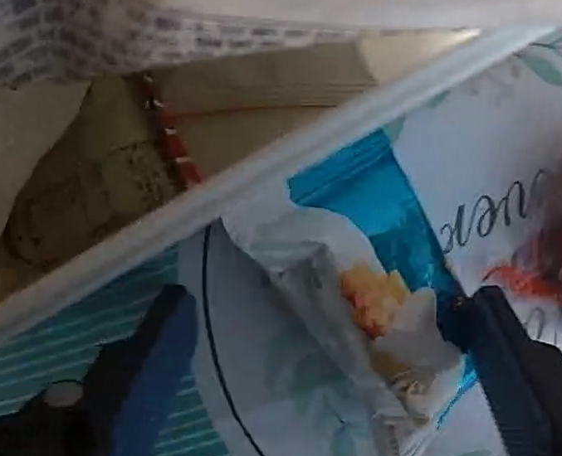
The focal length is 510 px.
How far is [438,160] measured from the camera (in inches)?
4.67

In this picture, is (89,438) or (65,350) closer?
(89,438)

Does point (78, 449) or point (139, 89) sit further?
point (139, 89)

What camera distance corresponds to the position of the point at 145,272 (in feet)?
0.386

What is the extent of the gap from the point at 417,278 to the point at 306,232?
2.8 cm

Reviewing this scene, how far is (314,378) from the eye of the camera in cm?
11.9

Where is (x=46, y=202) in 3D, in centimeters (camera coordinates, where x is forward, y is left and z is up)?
(10.6, 5.3, 0.4)

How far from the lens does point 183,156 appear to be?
0.108 metres

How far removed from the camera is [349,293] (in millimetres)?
114

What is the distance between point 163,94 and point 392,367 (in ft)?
0.266

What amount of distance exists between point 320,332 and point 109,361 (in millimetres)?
49

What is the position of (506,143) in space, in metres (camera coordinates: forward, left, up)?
(0.119, -0.057, 0.020)

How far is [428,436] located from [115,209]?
93 millimetres

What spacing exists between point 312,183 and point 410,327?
1.60 inches

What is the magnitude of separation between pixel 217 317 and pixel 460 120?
76 mm

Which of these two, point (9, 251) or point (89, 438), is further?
point (9, 251)

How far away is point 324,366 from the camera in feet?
0.391

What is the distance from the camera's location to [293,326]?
0.119 m

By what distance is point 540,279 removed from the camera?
0.394 ft

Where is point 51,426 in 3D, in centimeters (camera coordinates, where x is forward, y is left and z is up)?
(7.4, 3.8, -3.3)

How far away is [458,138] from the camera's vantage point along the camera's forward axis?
11.9 cm
